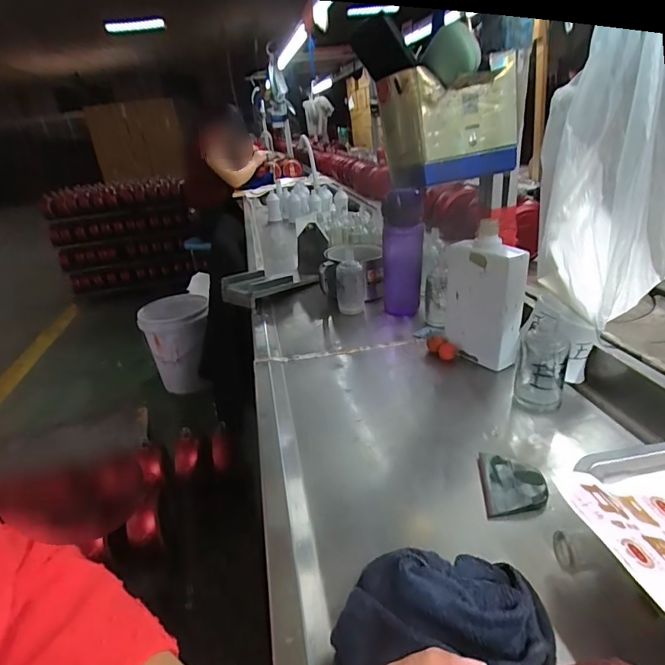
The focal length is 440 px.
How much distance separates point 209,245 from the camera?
2560mm

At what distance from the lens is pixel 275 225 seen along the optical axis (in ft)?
5.46

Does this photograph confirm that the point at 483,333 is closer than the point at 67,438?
Yes

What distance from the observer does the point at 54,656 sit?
0.747 ft

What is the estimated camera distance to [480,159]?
23.24 inches

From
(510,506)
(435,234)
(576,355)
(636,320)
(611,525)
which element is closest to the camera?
(611,525)

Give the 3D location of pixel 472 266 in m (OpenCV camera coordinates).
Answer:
(0.201, -0.095, 0.630)

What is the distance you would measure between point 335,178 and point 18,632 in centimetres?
268.7

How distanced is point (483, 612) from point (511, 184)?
56.3 cm

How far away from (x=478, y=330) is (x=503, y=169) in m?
0.23

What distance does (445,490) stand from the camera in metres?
0.72

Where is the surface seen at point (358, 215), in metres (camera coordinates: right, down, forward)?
(0.075, -0.332, 1.240)

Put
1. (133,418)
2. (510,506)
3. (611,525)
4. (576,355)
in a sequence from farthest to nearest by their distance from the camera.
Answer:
(133,418), (576,355), (510,506), (611,525)

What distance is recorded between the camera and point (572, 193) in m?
0.41

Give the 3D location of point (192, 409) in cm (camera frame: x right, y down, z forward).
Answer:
(-61.2, 33.5, 191.4)

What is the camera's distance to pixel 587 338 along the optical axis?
603 mm

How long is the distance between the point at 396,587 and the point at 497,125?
1.811ft

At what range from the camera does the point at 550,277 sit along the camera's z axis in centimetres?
44.7

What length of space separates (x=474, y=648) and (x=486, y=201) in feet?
1.89

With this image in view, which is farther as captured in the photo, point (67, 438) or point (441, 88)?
point (67, 438)

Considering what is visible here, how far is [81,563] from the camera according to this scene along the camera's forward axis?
0.949 feet

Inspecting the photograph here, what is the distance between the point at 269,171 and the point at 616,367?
246.5cm

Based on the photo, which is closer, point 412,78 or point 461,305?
point 412,78
